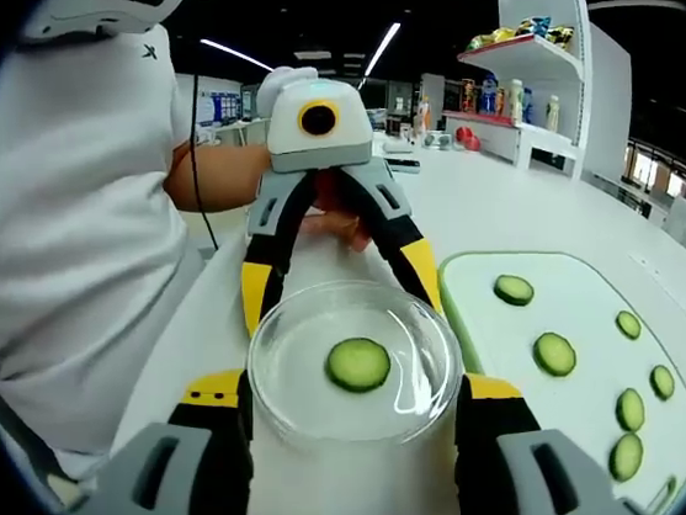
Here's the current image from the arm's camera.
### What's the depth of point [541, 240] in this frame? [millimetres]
About 245 mm

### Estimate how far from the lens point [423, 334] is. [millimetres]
About 132 mm

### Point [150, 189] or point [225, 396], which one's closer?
Point [225, 396]

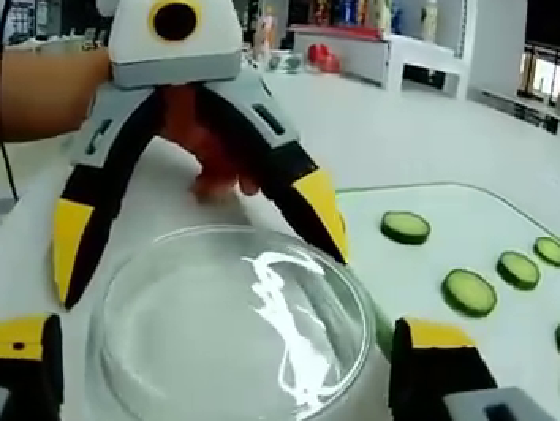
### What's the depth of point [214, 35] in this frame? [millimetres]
About 150 mm

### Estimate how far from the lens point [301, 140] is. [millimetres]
About 361 mm

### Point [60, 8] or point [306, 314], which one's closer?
Point [306, 314]

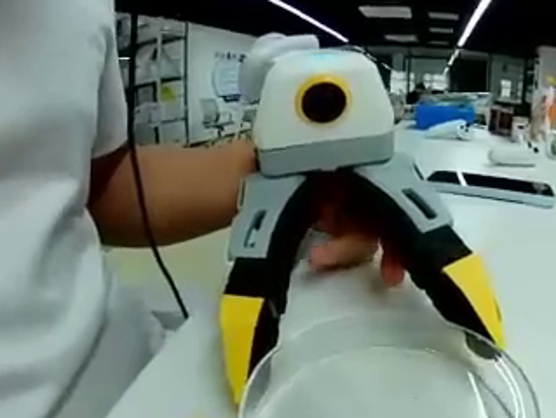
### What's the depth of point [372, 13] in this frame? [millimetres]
About 5202 mm

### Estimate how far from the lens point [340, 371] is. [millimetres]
About 145 mm

